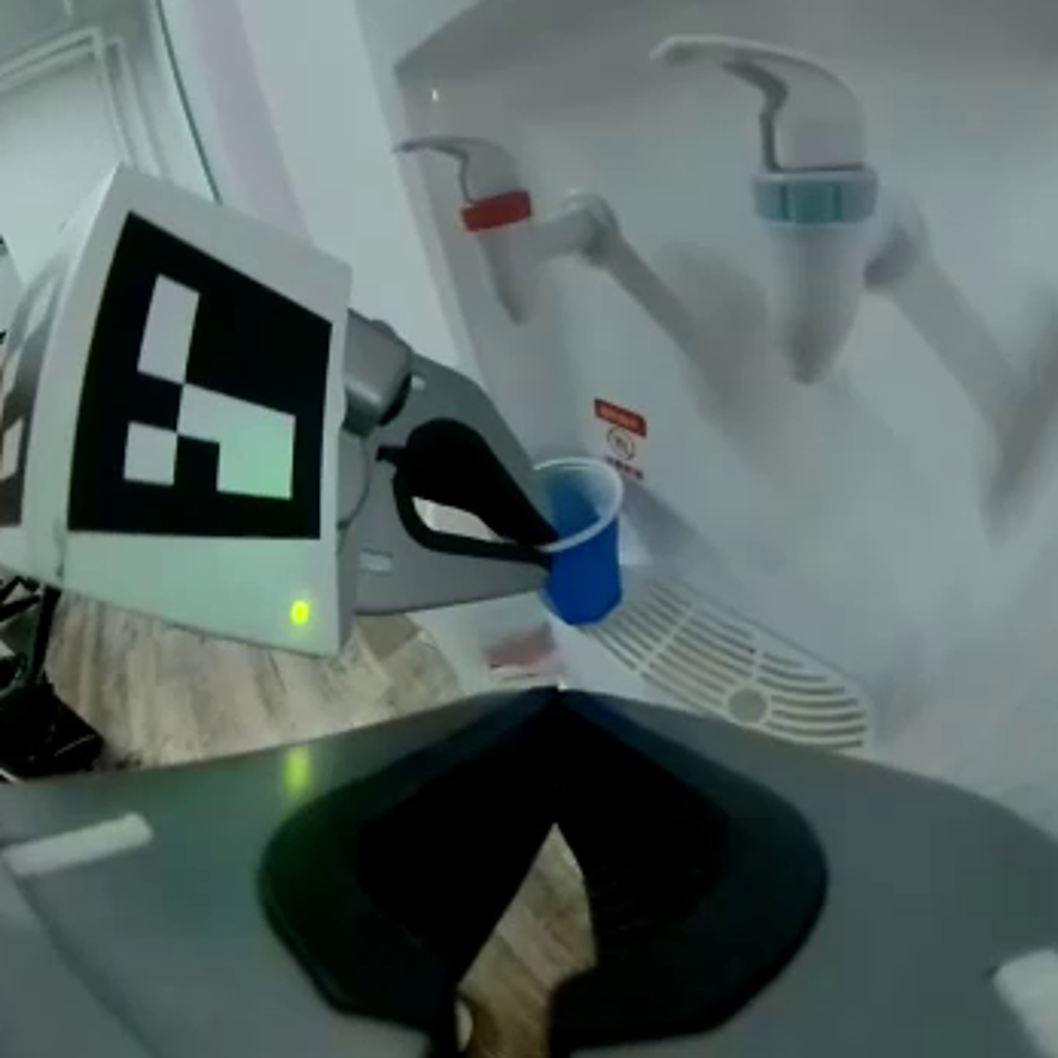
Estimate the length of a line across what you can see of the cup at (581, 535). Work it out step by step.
Physical size ≈ 9.6 cm
Edge pixels: (580, 458), (584, 626)
Apparent size = sqrt((584 - 580)^2 + (626 - 458)^2) = 168 px
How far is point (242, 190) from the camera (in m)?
0.470
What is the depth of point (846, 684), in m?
0.197
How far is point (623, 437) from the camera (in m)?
0.239
